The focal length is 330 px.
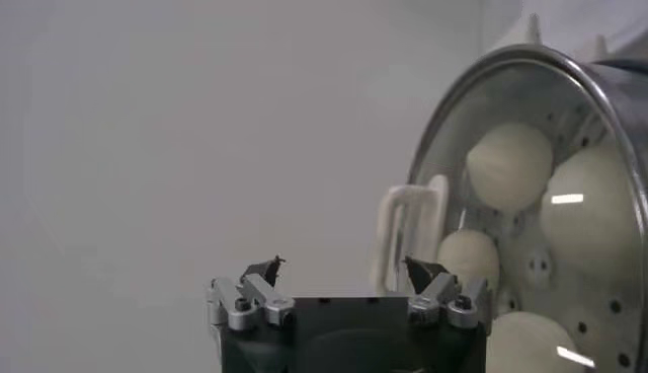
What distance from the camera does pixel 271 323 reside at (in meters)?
0.149

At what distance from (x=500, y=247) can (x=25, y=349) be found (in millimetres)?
634

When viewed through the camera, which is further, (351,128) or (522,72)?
(351,128)

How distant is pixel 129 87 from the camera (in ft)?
1.868

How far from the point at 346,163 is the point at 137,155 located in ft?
1.177

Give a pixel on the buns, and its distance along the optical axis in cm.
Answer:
(508, 165), 26.4 cm

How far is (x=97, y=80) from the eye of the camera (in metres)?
0.561

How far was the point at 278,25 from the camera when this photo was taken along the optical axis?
0.645 m

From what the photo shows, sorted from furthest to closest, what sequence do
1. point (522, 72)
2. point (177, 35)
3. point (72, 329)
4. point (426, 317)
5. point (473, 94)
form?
point (177, 35) → point (72, 329) → point (473, 94) → point (522, 72) → point (426, 317)

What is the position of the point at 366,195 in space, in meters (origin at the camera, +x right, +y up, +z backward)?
(0.074, -0.013, -0.612)

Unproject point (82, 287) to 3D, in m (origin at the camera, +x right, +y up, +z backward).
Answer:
(-0.368, -0.150, -0.499)

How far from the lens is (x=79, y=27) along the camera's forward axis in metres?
0.574

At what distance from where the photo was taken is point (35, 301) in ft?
1.586

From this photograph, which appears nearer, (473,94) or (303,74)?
(473,94)

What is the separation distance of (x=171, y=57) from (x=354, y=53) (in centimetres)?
34.2

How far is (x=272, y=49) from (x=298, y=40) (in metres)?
0.054

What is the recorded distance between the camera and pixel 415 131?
64.6cm

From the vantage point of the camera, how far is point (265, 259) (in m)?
0.563
